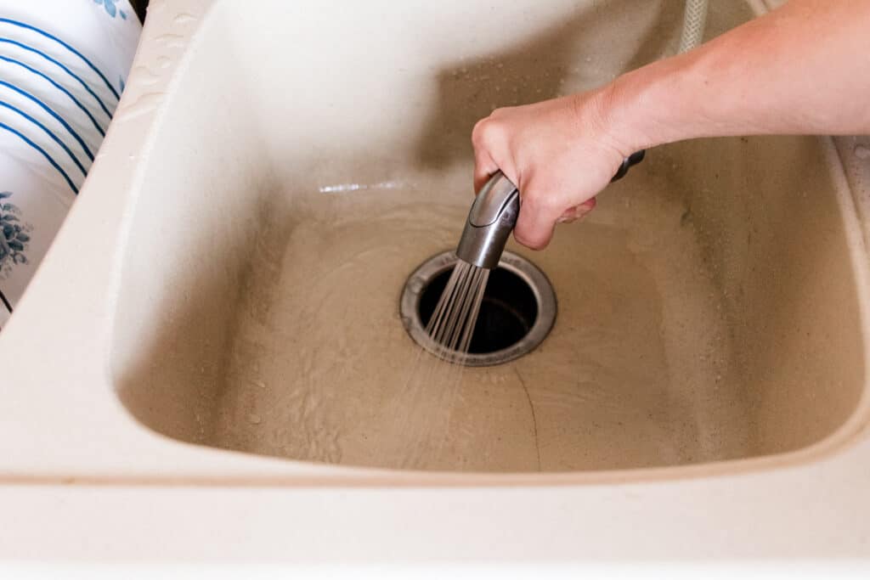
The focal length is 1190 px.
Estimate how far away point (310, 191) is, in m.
0.93
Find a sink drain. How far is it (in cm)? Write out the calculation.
Position in the image: (499, 309)
Opposite edges: (399, 305), (554, 314)
Apparent span = sqrt((554 - 399)^2 + (314 - 305)^2) = 155 px
Physical span ≈ 11.4 cm
Depth = focal length * physical span / apparent span = 1190 * 11.4 / 155 = 87.5 cm
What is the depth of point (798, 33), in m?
0.58
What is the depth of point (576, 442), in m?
0.77
